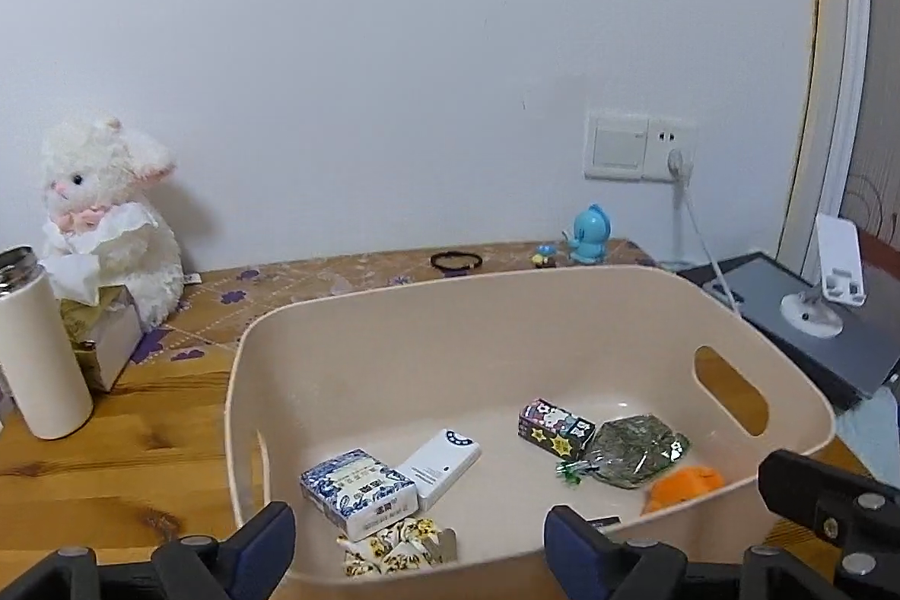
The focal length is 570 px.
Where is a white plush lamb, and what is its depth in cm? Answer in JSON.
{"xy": [106, 236], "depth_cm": 47.6}
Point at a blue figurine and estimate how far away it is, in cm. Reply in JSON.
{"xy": [592, 226], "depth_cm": 64.0}
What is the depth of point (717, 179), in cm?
72.5
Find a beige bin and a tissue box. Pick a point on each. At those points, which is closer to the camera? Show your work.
Beige bin: pixel (376, 370), depth ≈ 37.5 cm
Tissue box: pixel (354, 490), depth ≈ 32.5 cm
Comparison: 32.5 < 37.5
Closer: tissue box
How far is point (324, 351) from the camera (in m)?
0.355
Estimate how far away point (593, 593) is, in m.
0.111
